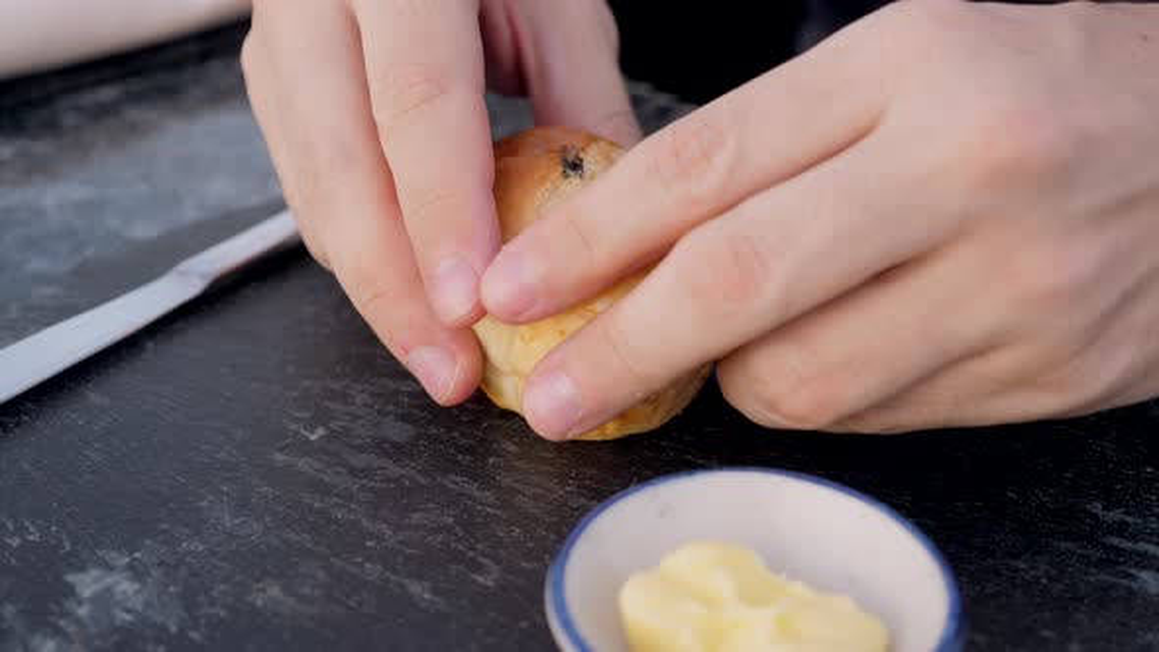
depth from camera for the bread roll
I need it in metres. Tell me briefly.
Close to 0.351 m.
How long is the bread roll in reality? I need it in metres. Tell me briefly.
Somewhere around 0.064 m.
